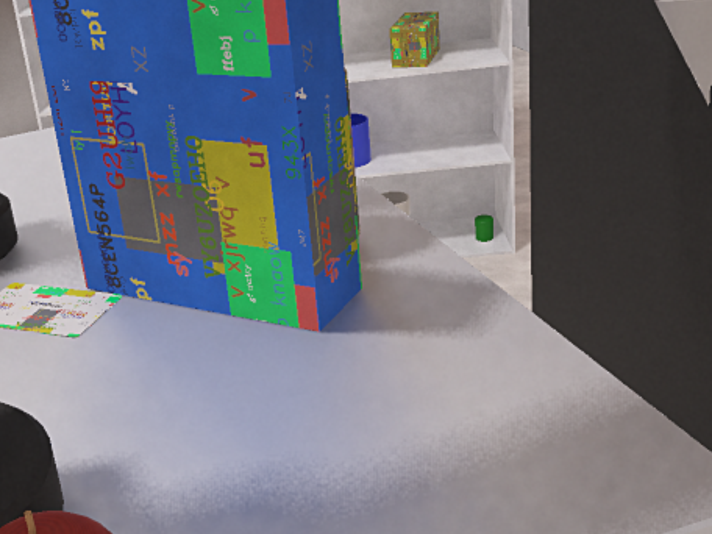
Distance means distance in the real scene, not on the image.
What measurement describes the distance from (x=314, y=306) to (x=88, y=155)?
0.536 feet

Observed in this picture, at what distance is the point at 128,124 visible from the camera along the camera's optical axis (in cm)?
60.0

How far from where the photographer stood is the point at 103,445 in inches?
20.41

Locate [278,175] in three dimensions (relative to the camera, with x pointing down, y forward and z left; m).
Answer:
(-0.048, 0.570, 0.041)

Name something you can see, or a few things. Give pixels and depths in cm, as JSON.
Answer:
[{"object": "box", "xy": [203, 124], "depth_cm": 57.7}, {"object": "card", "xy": [44, 309], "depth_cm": 65.1}]

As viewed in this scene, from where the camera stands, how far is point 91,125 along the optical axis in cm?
61.3

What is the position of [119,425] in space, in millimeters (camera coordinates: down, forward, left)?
(80, 534, 119)

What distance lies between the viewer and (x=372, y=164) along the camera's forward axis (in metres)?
2.15

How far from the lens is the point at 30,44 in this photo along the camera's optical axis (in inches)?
77.92

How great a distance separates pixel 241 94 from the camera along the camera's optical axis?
558mm

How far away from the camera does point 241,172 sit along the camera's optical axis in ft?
1.90

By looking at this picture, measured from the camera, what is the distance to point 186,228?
0.61 metres
